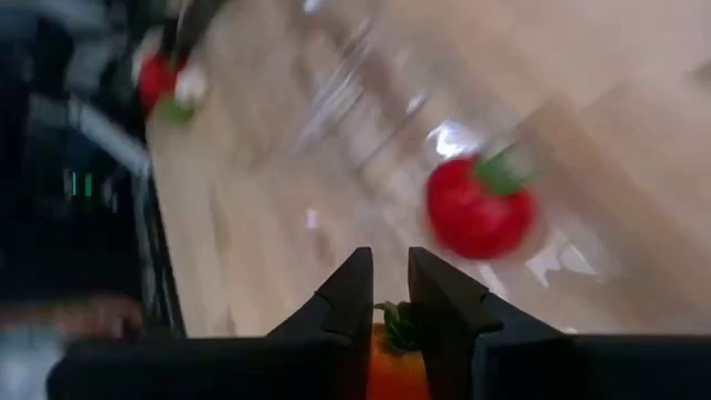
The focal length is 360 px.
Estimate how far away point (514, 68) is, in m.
0.273
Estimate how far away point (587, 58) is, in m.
0.244
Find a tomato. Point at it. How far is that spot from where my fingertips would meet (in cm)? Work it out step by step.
Where the fingertips would meet: pixel (397, 263), depth ≈ 10.9 cm
Tomato: pixel (480, 218), depth ≈ 22.3 cm
Forward = object depth − fingertip depth = 22.3 − 10.9 = 11.4 cm
Right of the fingertips ≈ 6.3 cm
Down from the fingertips ≈ -0.8 cm
Straight-line distance = √(forward² + right² + down²) = √(11.4² + 6.3² + (-0.8)²) = 13.0 cm
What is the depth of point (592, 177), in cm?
23.1
